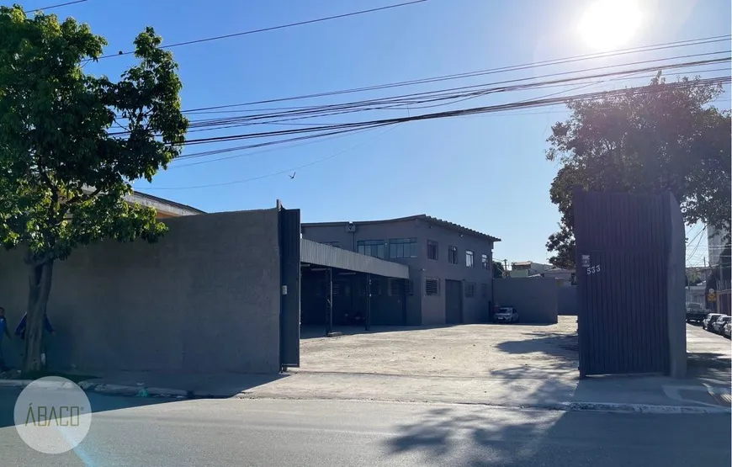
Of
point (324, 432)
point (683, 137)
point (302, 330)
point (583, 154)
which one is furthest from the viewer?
point (302, 330)

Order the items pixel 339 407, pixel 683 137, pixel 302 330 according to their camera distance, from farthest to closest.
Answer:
pixel 302 330, pixel 683 137, pixel 339 407

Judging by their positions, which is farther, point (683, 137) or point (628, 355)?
point (683, 137)

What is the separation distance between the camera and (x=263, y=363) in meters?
14.4

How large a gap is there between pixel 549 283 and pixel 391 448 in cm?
4834

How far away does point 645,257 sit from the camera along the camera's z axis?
13.3 metres

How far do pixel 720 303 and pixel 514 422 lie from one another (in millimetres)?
56816

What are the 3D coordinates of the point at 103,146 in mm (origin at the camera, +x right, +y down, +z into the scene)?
(-5912, -1949, 13633)

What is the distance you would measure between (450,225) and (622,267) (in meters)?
33.4

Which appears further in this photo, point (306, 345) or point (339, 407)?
point (306, 345)

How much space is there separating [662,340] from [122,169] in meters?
12.6

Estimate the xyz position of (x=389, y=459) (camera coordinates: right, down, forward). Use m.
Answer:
(0.26, 2.50, 6.73)

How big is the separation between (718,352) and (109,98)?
21033 millimetres

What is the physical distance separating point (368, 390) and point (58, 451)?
6332 mm

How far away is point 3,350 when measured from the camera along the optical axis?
16.7m

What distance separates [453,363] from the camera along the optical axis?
17609 mm

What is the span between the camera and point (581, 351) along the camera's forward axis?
13078mm

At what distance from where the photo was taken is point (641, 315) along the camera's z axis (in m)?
13.2

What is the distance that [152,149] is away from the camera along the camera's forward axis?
544 inches

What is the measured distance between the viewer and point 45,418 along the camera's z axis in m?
9.43

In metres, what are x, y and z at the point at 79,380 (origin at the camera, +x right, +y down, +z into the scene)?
(-6.41, 3.30, 13.57)

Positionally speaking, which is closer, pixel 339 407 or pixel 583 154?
pixel 339 407

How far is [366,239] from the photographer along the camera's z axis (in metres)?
43.6
